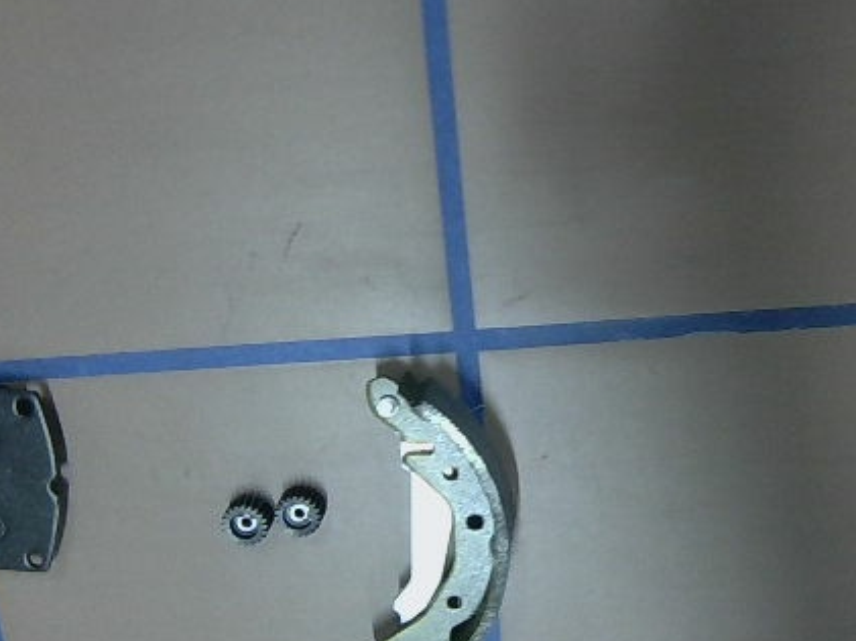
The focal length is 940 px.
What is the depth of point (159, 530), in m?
0.47
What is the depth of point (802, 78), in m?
0.42
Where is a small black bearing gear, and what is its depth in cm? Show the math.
Pixel: (247, 519)
Opposite edges: (230, 537), (267, 500)
Size in pixels = sqrt((267 - 230)^2 + (537 - 500)^2) = 52 px
True size: about 2.5 cm
Depth = focal length * true size / size in pixels = 940 * 2.5 / 52 = 45.2 cm
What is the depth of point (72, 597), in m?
0.48
